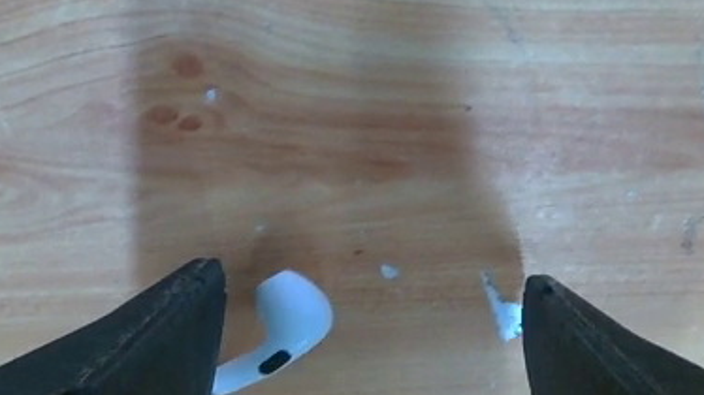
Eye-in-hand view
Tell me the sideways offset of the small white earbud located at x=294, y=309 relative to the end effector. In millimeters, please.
15 millimeters to the left

